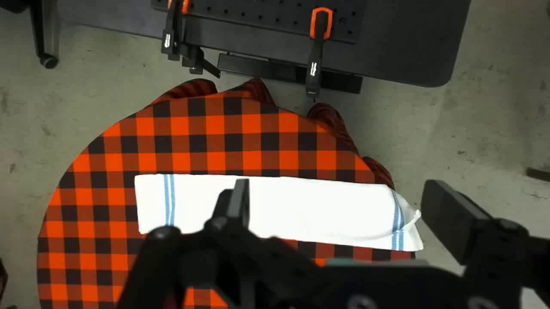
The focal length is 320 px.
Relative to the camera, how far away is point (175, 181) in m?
0.720

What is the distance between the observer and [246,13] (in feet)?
2.030

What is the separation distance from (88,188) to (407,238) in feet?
2.397

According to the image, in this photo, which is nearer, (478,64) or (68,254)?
(68,254)

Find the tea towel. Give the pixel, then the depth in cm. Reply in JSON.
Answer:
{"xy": [318, 210], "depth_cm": 69.1}

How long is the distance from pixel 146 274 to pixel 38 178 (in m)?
1.929

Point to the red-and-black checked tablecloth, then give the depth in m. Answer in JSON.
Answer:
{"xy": [87, 206], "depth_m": 0.754}

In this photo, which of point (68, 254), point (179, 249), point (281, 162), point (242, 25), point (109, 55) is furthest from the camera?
point (109, 55)

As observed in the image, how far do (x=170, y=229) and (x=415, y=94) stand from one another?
1.380 m

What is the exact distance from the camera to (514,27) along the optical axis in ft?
4.072

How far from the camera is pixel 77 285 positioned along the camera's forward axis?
780 millimetres

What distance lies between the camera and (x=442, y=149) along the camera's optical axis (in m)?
1.332

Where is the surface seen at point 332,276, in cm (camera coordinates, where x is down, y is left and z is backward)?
(3.2, -1.5, -8.4)

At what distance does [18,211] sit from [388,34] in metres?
1.951

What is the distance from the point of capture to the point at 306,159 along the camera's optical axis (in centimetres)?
68.3

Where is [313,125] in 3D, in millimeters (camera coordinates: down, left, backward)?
(-64, -82, -671)

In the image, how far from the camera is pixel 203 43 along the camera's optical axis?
64.7 centimetres

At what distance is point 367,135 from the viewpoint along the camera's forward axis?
135.3 centimetres

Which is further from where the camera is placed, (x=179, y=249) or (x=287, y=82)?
(x=287, y=82)

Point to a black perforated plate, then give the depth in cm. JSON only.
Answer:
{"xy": [267, 22], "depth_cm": 61.6}
